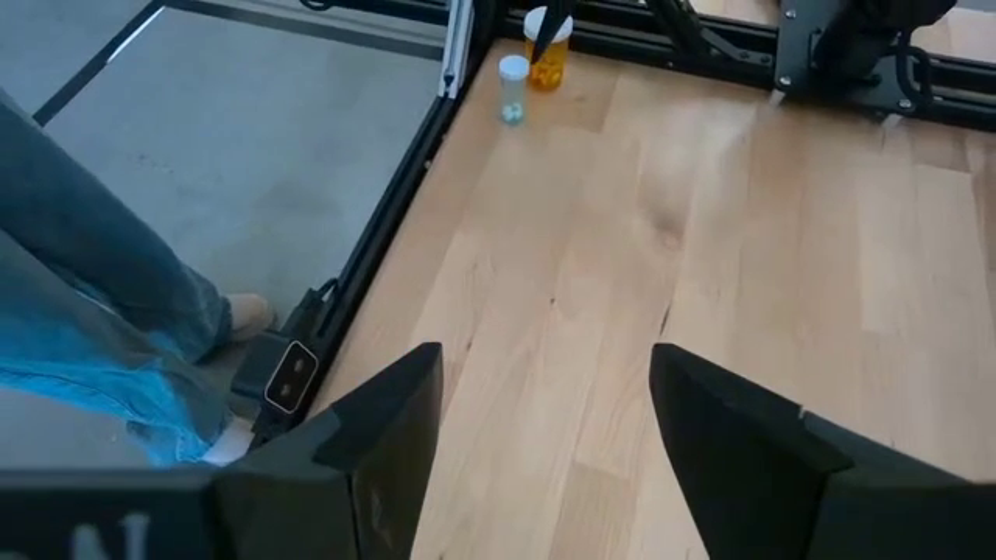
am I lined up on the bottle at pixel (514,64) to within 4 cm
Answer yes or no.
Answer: no
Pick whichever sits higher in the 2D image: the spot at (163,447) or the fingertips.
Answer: the fingertips
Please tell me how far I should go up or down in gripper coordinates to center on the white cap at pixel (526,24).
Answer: 11.2 cm up
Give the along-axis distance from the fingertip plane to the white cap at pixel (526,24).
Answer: 42.2 cm
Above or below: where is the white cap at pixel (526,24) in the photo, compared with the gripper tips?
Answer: above
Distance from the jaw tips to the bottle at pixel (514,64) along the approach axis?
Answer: 38.8 cm
